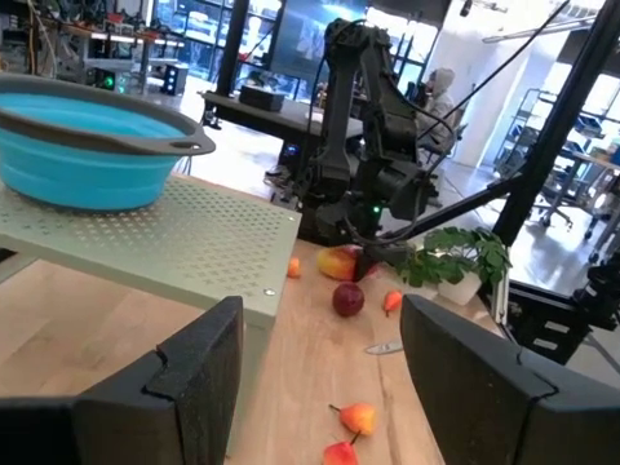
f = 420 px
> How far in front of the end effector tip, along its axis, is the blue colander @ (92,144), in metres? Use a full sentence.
Along the gripper's pointing direction, the blue colander @ (92,144) lies ahead of the fingertips by 0.204 metres.
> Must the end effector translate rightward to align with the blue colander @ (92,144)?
No
